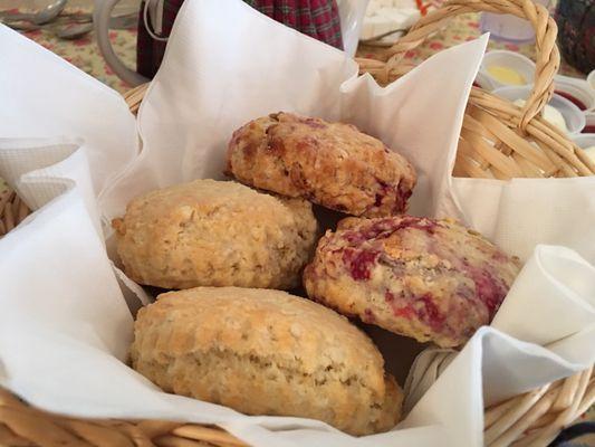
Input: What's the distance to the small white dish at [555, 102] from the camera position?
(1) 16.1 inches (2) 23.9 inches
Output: 2
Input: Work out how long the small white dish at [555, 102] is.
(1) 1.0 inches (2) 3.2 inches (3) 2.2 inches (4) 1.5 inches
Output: 3
